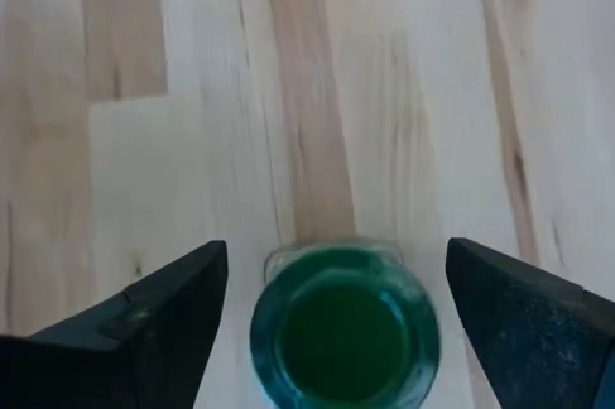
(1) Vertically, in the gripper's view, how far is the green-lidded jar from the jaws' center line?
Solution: Down by 0.7 centimetres
